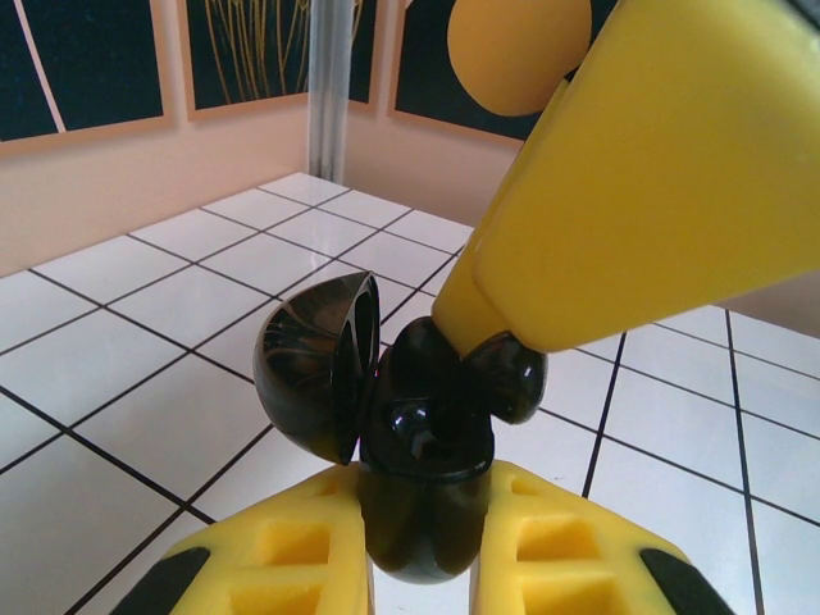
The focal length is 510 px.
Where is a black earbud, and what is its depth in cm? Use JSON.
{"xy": [509, 374], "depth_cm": 7.0}
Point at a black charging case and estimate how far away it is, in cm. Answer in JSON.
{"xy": [423, 442], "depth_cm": 7.4}
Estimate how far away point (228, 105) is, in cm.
60.0
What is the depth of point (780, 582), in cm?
29.0
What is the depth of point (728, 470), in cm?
35.8
